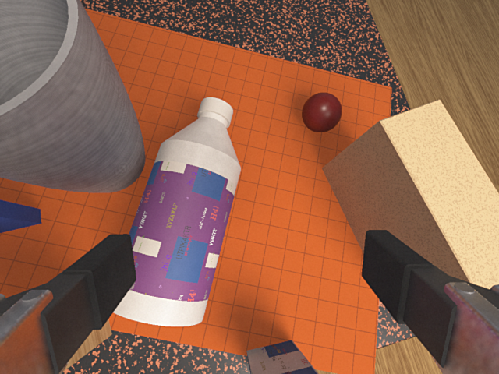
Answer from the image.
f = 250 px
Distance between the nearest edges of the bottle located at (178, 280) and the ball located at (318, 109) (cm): 7 cm
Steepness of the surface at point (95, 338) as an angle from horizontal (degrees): 90°
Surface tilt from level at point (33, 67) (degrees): 84°
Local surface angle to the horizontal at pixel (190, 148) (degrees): 6°
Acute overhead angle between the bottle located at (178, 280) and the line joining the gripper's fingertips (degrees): 76°
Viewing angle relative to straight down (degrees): 16°
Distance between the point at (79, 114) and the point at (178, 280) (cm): 11 cm
